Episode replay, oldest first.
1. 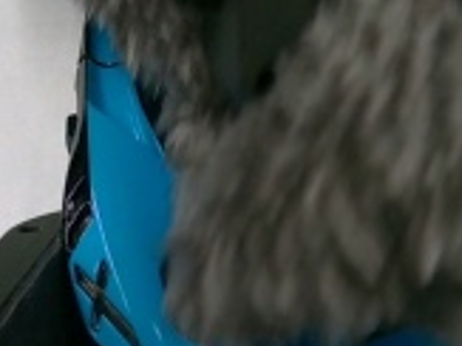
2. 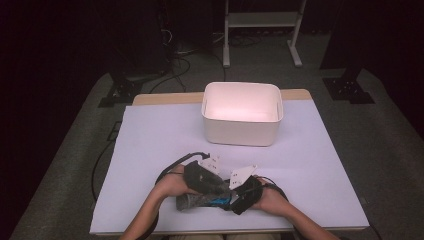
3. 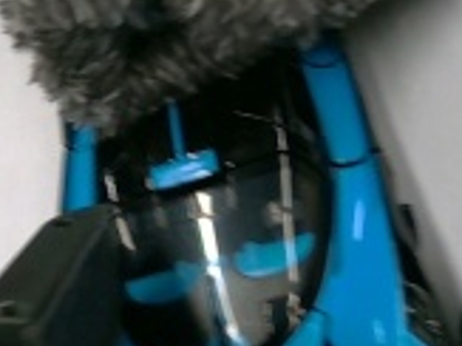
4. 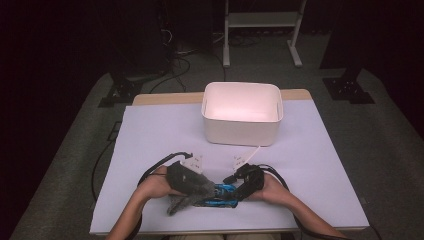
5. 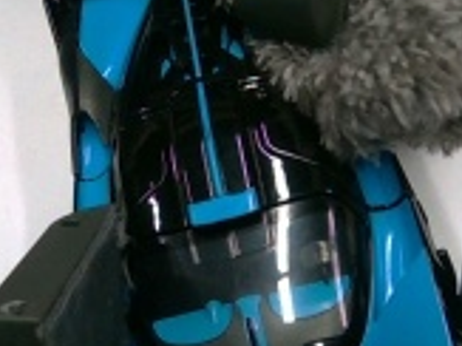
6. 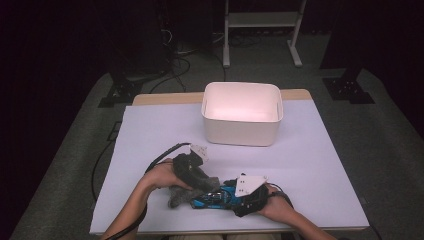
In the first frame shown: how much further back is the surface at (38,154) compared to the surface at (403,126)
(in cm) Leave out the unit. 7.0
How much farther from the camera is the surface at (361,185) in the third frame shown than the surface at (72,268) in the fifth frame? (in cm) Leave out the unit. 2.2
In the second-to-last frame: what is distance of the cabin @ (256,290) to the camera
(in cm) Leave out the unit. 8.4
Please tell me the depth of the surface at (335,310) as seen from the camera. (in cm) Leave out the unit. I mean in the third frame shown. 8.5
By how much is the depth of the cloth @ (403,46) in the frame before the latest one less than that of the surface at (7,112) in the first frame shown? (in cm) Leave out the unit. 3.5
